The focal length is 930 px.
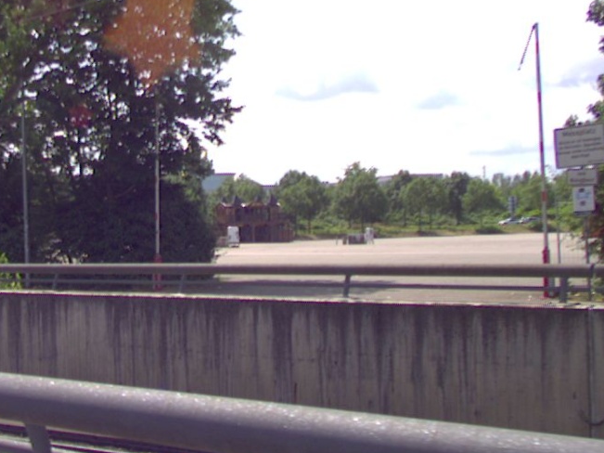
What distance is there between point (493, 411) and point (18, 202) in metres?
23.4

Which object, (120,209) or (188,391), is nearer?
(188,391)

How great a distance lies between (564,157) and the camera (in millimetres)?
19970

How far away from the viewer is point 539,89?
20595 mm

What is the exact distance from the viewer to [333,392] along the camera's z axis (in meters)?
10.9

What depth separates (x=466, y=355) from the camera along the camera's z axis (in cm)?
1018

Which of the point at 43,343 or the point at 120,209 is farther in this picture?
the point at 120,209

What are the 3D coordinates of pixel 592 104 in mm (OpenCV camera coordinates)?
(5926, -2487, 21301)

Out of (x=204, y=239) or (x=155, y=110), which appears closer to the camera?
(x=155, y=110)

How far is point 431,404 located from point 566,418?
1343 millimetres

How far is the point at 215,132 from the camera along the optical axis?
27.7m

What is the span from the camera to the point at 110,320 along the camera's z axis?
497 inches

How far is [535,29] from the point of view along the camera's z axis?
2035 centimetres

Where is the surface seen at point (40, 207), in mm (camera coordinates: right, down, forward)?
(-8071, -592, 27741)

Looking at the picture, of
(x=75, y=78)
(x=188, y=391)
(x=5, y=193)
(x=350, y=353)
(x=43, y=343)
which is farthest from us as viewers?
(x=5, y=193)

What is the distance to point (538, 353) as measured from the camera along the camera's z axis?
9.86m

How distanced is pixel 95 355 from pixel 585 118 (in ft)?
42.3

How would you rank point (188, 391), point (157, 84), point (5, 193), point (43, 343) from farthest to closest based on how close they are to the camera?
1. point (5, 193)
2. point (157, 84)
3. point (43, 343)
4. point (188, 391)

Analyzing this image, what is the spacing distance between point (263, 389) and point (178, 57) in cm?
1693

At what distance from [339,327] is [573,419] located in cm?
258

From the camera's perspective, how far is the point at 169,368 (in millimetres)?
12114

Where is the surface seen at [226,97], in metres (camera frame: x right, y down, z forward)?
(-2.29, -3.72, 27.71)

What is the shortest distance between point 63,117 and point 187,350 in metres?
13.3
